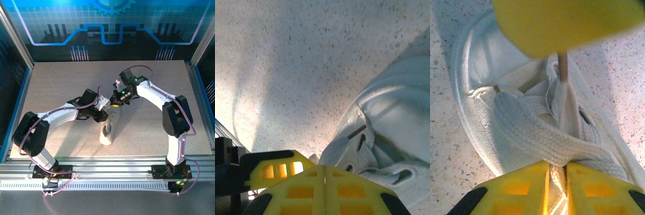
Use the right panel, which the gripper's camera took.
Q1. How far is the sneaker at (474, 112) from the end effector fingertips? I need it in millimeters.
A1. 62

